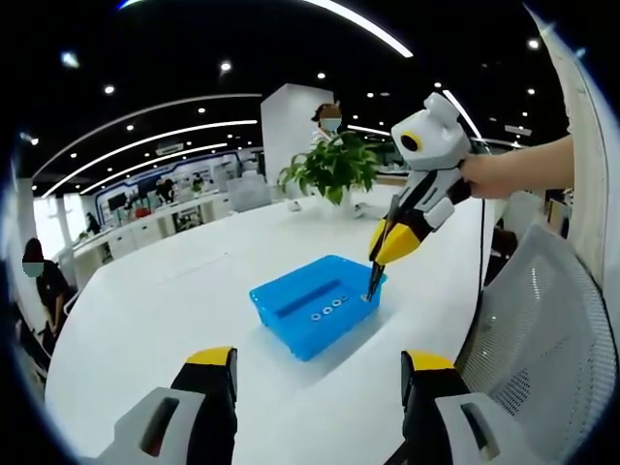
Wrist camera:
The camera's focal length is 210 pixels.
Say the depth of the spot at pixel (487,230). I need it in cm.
I'd estimate 57.3 centimeters.
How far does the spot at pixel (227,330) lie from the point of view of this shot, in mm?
The spot at pixel (227,330) sits about 271 millimeters away.
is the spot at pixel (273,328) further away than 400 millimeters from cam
no
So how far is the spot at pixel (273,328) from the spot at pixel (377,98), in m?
~4.400 meters
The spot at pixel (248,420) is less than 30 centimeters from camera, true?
yes
